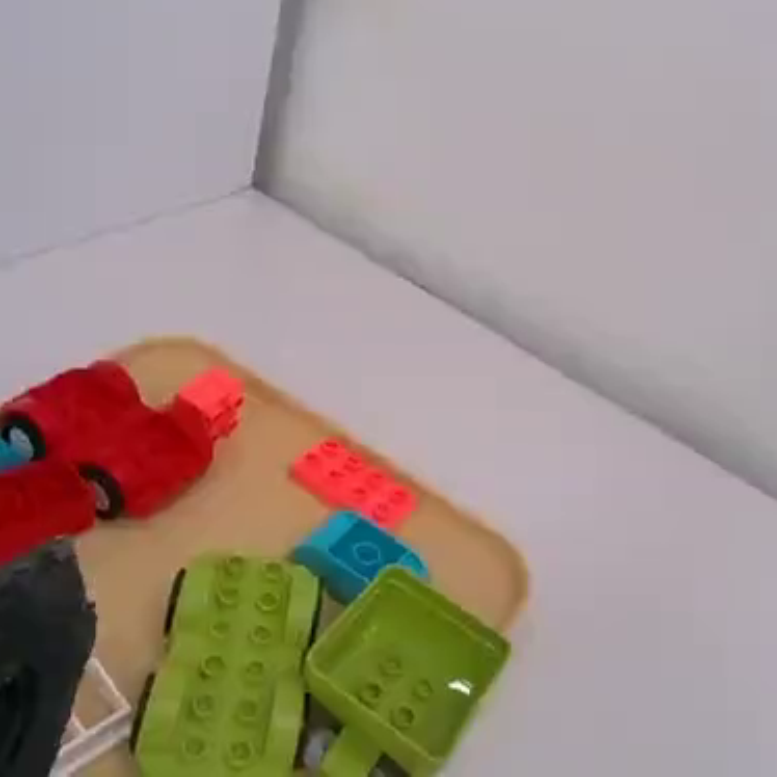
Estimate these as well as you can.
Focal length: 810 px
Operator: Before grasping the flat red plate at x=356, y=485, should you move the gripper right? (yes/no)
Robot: no
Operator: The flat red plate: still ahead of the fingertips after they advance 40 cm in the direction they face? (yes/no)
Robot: no
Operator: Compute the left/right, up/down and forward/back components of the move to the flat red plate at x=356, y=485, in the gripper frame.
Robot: 6.7 cm to the left, 21.6 cm down, 27.5 cm forward
